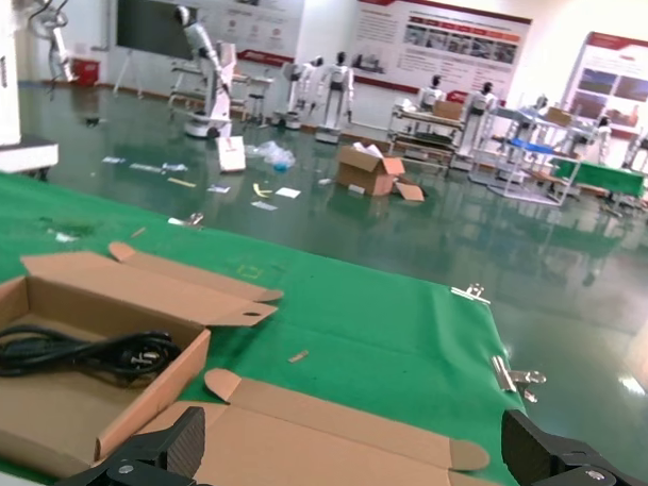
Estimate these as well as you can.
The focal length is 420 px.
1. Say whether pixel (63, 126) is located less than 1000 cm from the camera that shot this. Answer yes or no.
Yes.
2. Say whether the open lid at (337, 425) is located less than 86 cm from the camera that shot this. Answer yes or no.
Yes.
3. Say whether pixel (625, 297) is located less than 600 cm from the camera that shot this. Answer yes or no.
Yes.
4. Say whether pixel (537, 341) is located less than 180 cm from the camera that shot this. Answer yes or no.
No.
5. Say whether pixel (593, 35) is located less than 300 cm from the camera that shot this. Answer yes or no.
No.
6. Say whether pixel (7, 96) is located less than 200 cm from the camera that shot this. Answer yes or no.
No.
